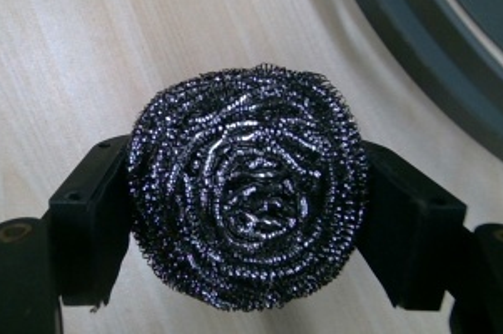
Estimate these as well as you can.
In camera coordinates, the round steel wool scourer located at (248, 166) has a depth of 6.4 centimeters.
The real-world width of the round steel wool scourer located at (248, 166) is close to 4.4 centimeters.
